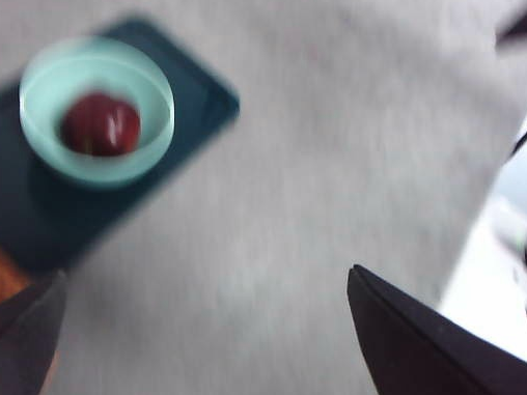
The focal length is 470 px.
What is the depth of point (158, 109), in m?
0.409
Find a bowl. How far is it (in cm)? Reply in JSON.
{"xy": [46, 91], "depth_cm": 40.0}
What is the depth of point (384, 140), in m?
0.524
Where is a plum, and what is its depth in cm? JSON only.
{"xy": [101, 123], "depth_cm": 38.1}
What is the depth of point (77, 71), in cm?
41.7
